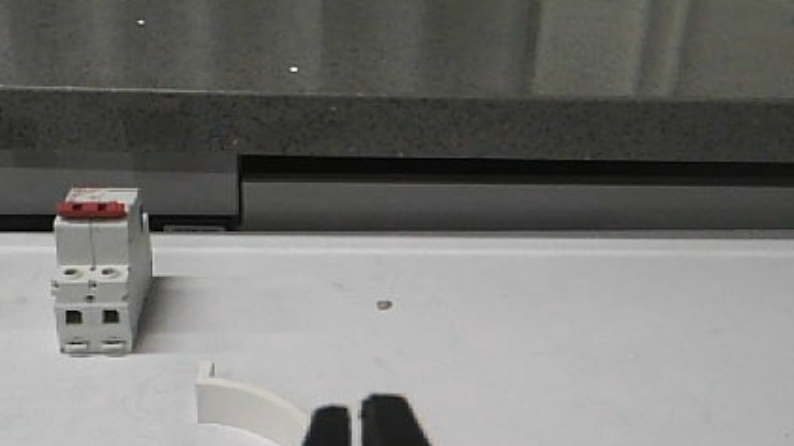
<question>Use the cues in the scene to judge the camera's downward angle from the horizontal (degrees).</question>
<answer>26</answer>
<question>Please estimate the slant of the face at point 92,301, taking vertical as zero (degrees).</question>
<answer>2</answer>
